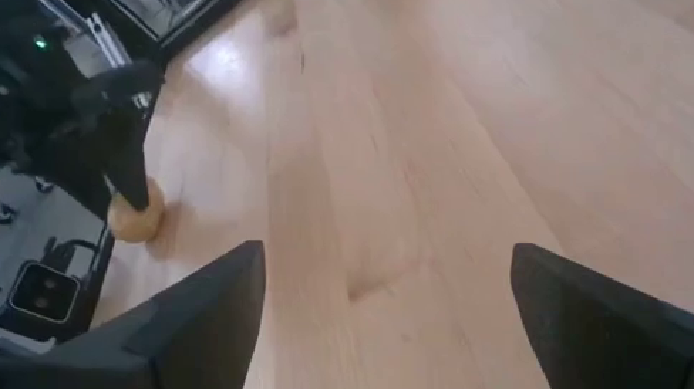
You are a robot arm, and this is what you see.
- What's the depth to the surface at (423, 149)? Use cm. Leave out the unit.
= 25.9
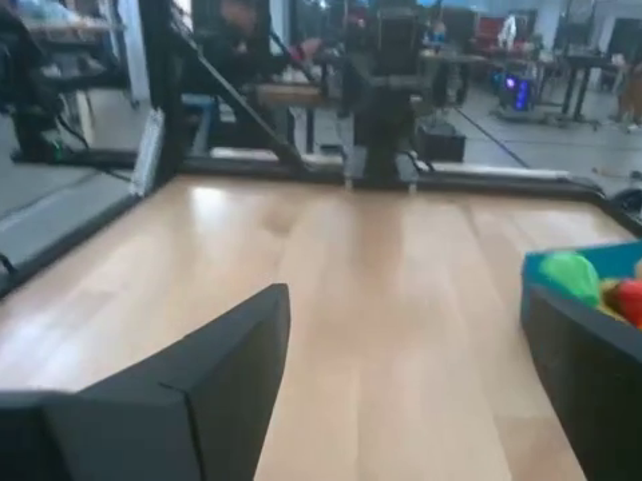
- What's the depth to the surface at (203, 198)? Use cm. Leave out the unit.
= 68.2
